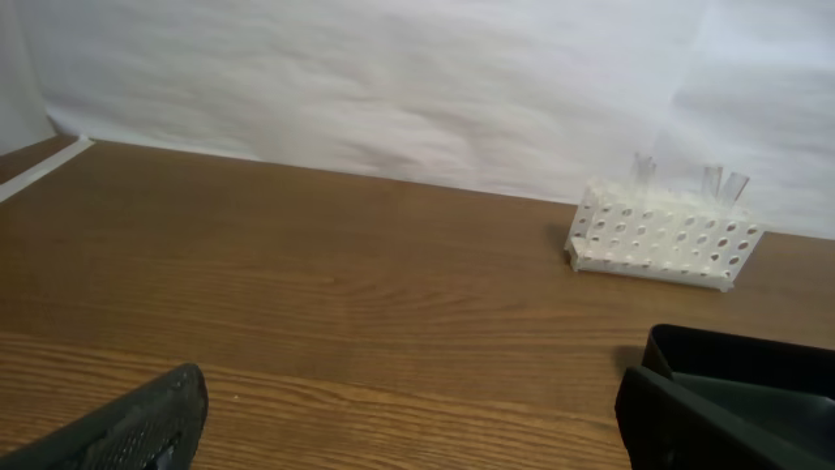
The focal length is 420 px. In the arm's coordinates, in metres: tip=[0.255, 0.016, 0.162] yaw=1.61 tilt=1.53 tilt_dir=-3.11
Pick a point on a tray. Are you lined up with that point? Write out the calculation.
Tray: pixel (744, 379)
Where the gripper would land, going straight down: below the image
Offset right in the image ≈ 0.290 m
Offset up in the image ≈ 0.198 m
Image right, in the arm's axes = (cos(yaw), sin(yaw)) = (cos(1.61), sin(1.61)) = (-0.039, 0.999)
Image up, in the arm's axes = (-sin(yaw), cos(yaw)) = (-0.999, -0.039)
Move = offset right · image right + offset up · image up = 0.290 · (-0.039, 0.999) + 0.198 · (-0.999, -0.039) = (-0.209, 0.282) m
New position = tip + move = (0.255, 0.016) + (-0.209, 0.282) = (0.046, 0.298) m
Distance to move = √((-0.209)² + 0.282²) = 0.351 m
Lined up (within 0.02 m)? 0.351 ≥ 0.02, so no
